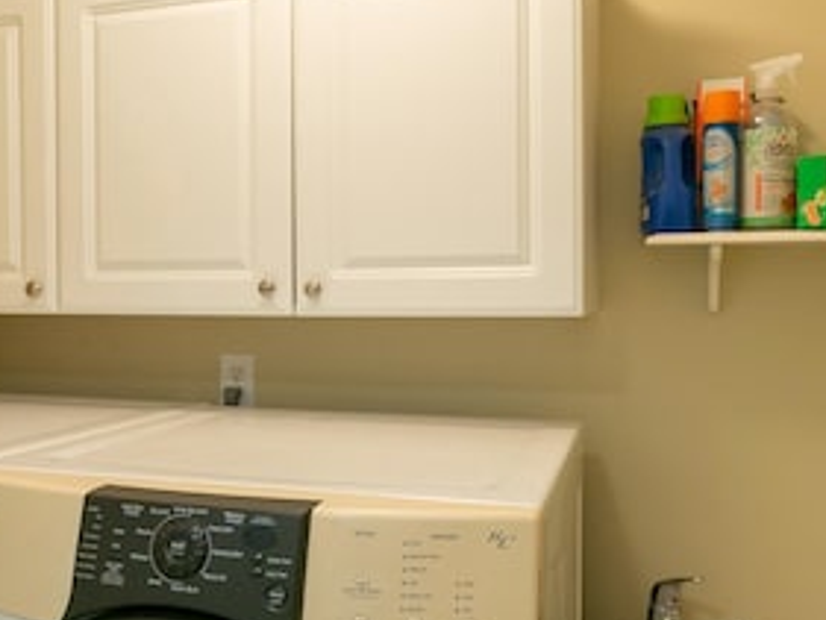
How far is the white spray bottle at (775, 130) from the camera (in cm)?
140.8
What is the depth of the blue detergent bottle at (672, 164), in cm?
147.5
